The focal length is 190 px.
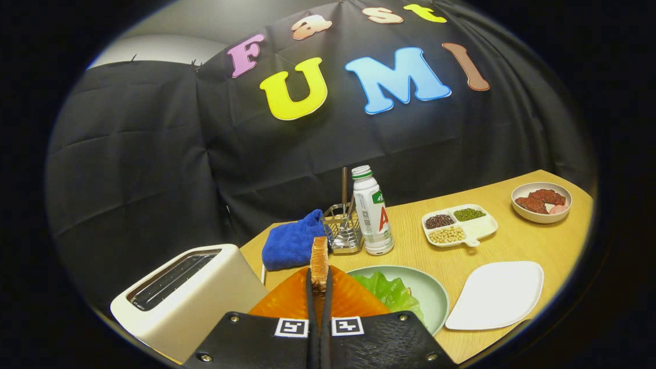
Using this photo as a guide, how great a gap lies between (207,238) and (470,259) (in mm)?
1040

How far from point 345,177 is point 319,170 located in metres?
0.276

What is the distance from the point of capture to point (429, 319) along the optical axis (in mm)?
147

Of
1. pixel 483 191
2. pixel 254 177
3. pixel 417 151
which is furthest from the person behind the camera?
pixel 254 177

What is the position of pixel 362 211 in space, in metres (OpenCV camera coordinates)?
(0.067, 0.059, 0.354)

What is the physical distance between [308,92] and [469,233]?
0.760m

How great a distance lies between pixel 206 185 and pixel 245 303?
36.13 inches

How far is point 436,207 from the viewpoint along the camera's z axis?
19.36 inches

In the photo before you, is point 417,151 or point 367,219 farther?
point 417,151

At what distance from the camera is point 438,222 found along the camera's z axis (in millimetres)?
385

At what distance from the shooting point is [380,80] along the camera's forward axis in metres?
0.586

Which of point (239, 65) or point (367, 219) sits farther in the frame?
point (239, 65)

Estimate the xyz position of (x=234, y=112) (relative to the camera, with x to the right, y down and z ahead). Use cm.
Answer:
(-46.2, -42.0, 79.5)

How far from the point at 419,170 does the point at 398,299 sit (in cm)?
54.6

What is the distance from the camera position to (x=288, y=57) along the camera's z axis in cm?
66.7

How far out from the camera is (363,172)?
344 mm

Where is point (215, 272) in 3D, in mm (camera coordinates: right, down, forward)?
(-104, 92, 133)

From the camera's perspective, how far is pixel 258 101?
0.749 meters

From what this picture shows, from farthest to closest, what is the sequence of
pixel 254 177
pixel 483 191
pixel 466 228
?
1. pixel 254 177
2. pixel 483 191
3. pixel 466 228

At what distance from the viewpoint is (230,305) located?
0.416 ft

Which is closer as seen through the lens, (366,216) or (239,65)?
(366,216)

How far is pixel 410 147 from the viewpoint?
0.618 meters

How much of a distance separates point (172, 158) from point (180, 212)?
0.306 metres
